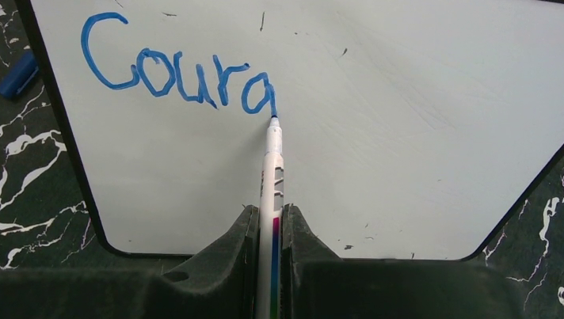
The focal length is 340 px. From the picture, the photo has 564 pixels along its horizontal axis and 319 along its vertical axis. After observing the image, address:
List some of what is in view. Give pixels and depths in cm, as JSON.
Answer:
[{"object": "white marker", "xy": [272, 169], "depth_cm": 15.4}]

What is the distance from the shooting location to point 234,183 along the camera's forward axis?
21.6 cm

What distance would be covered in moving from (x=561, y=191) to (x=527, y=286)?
11.4 cm

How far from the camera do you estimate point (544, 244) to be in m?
0.343

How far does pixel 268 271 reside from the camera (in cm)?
11.6

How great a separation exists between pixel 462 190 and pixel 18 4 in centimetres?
26.1

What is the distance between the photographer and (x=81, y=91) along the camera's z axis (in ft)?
0.561

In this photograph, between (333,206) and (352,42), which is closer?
(352,42)

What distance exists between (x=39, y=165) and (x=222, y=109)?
0.628 feet

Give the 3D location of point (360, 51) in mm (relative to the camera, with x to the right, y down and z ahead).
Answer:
(37, -52, 166)

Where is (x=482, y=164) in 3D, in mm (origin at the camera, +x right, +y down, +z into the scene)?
(129, 3, 216)

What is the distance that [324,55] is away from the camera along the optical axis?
0.547 feet

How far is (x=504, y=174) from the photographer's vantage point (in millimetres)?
223

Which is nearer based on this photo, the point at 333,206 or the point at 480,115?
the point at 480,115

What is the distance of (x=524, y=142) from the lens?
206mm

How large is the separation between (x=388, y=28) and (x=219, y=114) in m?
0.094

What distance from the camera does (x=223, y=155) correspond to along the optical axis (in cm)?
20.2

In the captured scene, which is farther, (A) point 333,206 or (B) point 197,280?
(A) point 333,206
